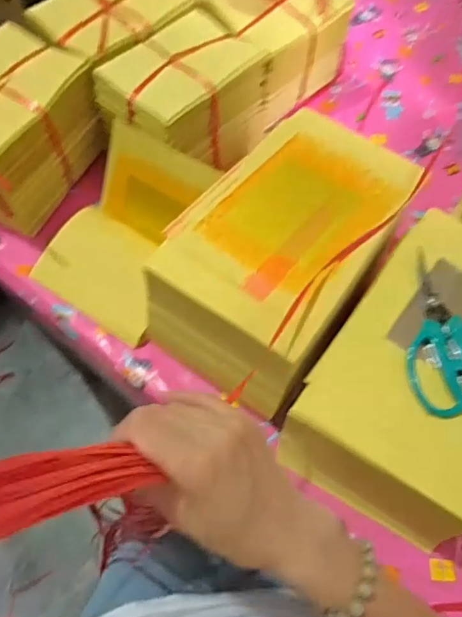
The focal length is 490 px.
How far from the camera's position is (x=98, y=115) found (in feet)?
1.945

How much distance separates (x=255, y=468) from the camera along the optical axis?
27.9 cm

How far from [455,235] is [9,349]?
115.0 cm

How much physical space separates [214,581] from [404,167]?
502 mm

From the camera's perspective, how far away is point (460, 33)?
77.3cm

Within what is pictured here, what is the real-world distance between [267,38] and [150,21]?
137 millimetres

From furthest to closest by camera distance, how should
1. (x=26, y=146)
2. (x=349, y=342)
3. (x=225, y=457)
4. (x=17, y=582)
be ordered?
(x=17, y=582) → (x=26, y=146) → (x=349, y=342) → (x=225, y=457)

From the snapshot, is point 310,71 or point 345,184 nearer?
point 345,184

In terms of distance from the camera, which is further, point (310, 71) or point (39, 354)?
point (39, 354)

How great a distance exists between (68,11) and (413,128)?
460 millimetres

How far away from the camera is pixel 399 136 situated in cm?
68.2

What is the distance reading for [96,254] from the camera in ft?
1.964

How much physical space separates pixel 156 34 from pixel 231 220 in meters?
0.278

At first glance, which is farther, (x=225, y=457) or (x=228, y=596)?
(x=228, y=596)

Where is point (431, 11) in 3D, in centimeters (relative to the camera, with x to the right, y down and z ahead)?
(32.2, -47.7, 80.2)

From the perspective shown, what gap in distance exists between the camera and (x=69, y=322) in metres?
0.550

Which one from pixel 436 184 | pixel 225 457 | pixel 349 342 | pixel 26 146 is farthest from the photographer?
pixel 436 184

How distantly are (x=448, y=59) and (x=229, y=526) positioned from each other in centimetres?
76.5

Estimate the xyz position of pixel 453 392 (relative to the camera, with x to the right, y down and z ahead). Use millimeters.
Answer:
(182, 69, 400)

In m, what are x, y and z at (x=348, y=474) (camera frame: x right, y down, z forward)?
(0.108, 0.152, 0.446)

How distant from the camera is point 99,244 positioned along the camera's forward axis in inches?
23.53

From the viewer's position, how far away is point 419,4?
31.92 inches

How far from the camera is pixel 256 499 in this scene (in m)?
0.268
